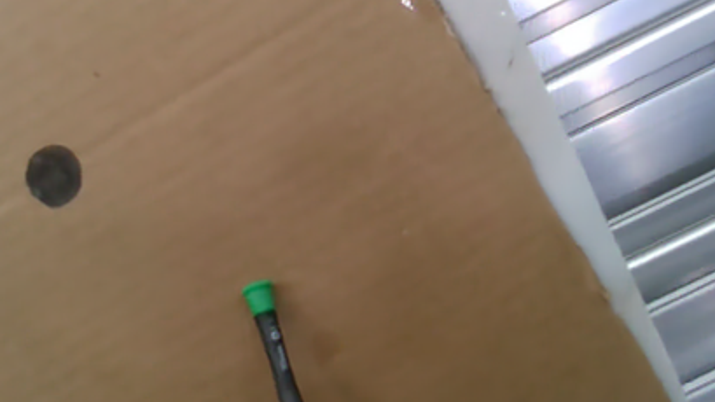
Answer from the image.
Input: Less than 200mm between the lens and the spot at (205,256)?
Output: No
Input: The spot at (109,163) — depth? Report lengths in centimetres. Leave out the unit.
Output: 29.3
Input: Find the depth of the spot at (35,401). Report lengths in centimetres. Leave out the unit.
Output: 30.4
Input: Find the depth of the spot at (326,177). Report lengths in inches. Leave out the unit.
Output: 11.8
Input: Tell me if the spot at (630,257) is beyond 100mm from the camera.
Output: Yes
